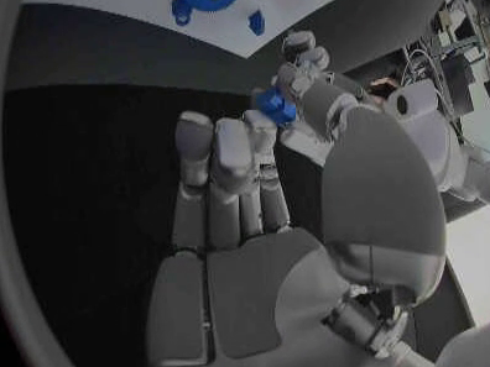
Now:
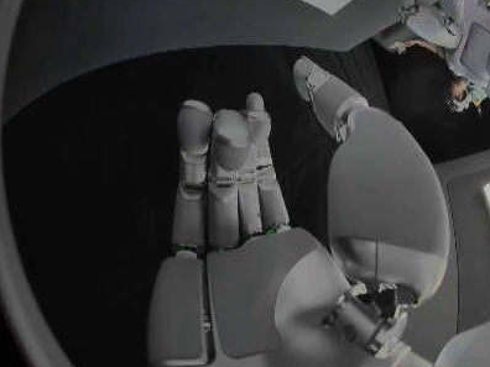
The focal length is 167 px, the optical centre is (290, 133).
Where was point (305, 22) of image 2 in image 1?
[211, 65]
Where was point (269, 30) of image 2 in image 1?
[162, 70]
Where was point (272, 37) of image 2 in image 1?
[173, 79]
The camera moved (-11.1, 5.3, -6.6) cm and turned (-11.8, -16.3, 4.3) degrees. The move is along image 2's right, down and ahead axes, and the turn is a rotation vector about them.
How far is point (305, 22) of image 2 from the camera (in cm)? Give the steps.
In image 1: (211, 65)
Lens distortion: too large to triangulate
Depth ≈ 35.9 cm
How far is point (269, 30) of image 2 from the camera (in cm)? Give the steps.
In image 1: (162, 70)
Lens distortion: too large to triangulate
Depth ≈ 32.5 cm
